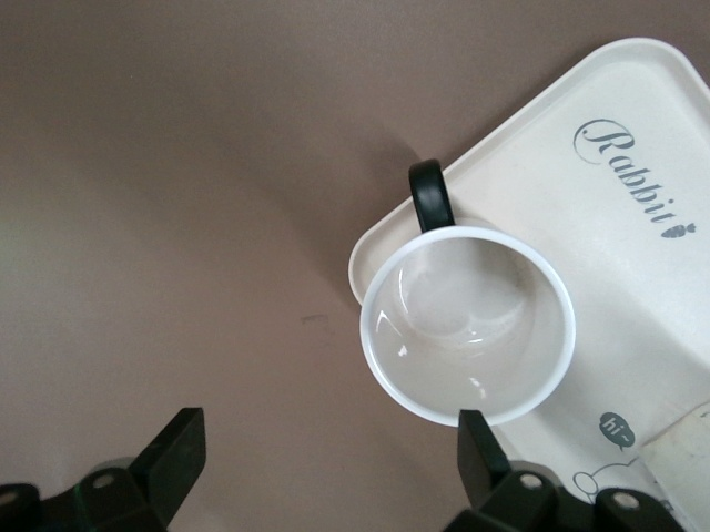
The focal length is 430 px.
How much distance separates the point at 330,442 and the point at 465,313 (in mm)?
144

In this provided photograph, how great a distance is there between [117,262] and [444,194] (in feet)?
0.85

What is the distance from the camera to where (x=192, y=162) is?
295mm

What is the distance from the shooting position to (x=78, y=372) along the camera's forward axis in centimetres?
35.5

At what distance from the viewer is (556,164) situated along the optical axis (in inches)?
9.84

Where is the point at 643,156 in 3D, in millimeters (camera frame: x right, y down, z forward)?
(161, -64, 240)

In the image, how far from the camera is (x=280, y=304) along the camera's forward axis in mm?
306

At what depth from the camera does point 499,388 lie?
0.729ft

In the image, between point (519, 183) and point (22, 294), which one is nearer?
point (519, 183)

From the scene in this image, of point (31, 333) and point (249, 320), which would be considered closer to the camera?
point (249, 320)

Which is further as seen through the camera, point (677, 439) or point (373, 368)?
point (677, 439)

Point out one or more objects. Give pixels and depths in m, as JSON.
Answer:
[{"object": "thin black loop handle", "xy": [432, 196], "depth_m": 0.198}]

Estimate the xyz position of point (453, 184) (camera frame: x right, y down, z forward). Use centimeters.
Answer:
(5.8, -5.3, 26.3)

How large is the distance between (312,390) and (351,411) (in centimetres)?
3.2

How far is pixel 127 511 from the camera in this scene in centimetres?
9.5

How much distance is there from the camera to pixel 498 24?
242 millimetres

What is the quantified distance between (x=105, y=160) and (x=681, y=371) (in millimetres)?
409

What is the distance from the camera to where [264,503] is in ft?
1.14
